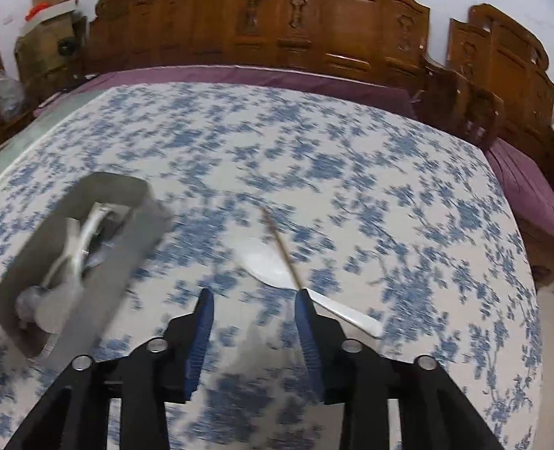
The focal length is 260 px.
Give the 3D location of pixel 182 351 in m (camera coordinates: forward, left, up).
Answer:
(0.075, 0.031, -0.043)

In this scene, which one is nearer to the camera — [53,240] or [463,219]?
[53,240]

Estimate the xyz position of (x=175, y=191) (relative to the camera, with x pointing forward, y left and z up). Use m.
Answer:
(0.306, 0.127, 0.043)

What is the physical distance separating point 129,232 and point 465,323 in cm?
34.6

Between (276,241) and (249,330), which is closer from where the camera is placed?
(249,330)

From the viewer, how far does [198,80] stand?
0.93 m

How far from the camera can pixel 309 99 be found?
0.51 metres

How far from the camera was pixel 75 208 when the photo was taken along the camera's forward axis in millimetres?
244

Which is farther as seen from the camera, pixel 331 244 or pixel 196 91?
pixel 196 91

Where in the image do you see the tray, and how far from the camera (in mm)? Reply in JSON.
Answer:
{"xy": [138, 244], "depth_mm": 223}

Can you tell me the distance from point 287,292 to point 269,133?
10.81 inches

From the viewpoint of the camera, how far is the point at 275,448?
5.41 inches

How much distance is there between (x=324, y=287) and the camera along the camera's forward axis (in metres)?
0.23

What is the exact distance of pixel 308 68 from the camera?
3.348ft

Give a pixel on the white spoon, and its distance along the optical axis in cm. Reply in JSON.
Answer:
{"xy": [270, 267], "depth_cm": 24.1}

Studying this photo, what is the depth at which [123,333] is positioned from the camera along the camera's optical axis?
18.6 centimetres

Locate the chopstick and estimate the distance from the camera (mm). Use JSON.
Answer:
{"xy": [283, 250], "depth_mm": 256}

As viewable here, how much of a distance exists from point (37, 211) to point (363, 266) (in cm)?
46.7

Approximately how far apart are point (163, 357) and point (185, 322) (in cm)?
2.2

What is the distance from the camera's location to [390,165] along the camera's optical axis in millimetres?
366
